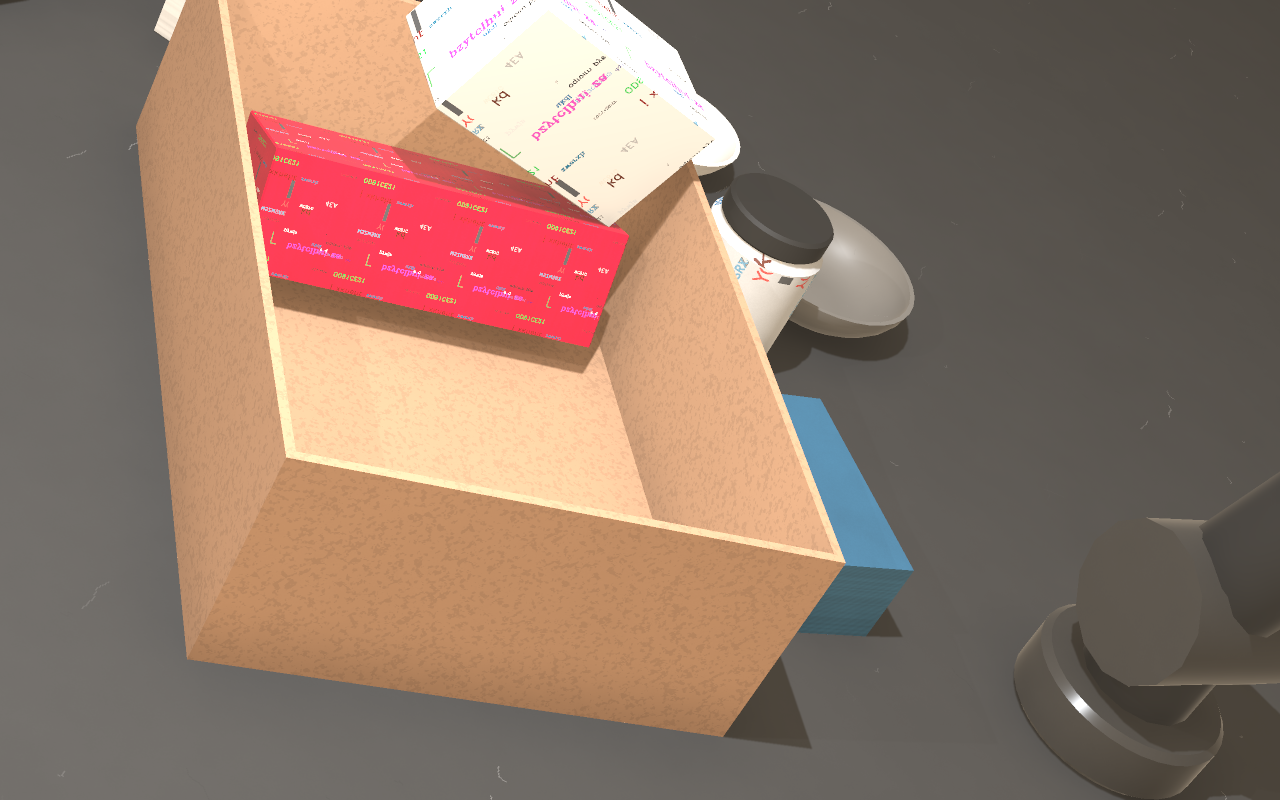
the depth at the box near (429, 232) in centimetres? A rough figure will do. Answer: 116 cm.
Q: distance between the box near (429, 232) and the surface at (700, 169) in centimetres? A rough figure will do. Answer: 31 cm.
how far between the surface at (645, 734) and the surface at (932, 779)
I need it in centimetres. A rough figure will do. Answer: 16 cm.
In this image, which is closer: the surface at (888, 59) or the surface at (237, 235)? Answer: The surface at (237, 235).
